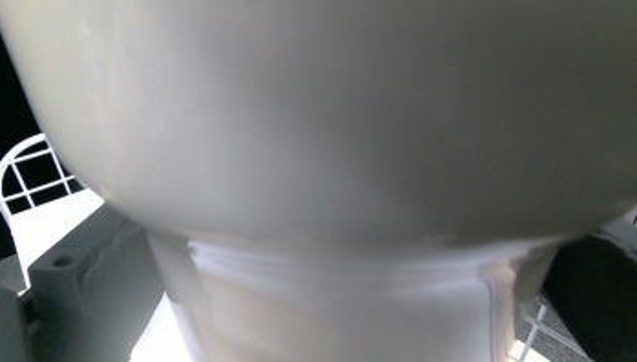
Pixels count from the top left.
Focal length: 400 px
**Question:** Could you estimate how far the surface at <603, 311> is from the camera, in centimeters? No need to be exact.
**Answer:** 7 centimeters.

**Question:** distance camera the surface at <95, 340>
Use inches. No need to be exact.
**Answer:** 3 inches.

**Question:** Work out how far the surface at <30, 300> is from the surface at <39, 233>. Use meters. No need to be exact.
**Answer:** 0.24 meters.

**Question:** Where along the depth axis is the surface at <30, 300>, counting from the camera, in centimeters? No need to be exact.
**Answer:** 7 centimeters.

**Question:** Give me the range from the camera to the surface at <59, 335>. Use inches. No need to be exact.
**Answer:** 3 inches.

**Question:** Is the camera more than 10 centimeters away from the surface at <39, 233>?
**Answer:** Yes.

